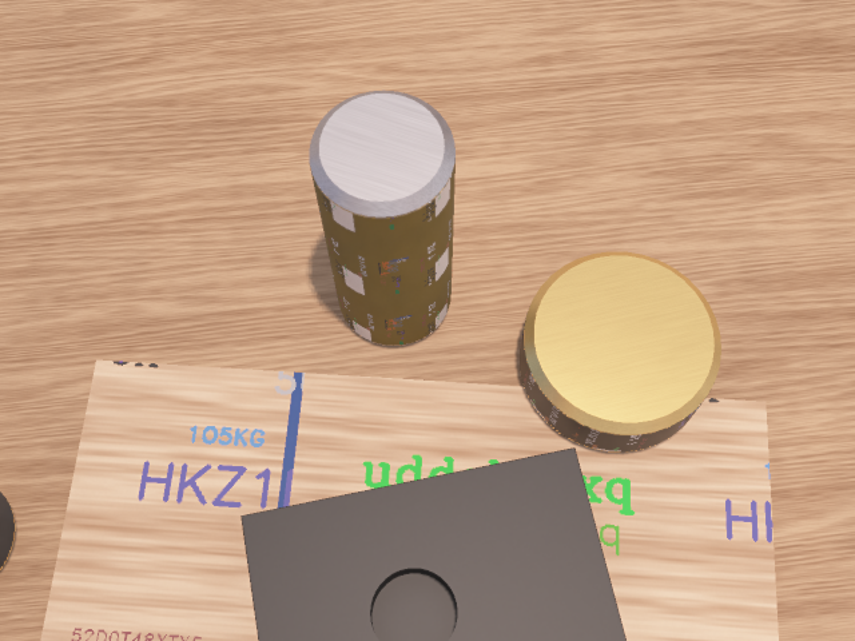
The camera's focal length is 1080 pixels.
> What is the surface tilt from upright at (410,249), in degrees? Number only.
0
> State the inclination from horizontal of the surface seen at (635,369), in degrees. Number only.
0
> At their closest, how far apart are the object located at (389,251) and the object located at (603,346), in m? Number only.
0.037
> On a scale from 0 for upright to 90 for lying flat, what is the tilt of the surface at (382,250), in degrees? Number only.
0
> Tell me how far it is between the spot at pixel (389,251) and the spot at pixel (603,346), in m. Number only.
0.111
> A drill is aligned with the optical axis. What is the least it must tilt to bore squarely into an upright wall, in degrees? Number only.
68
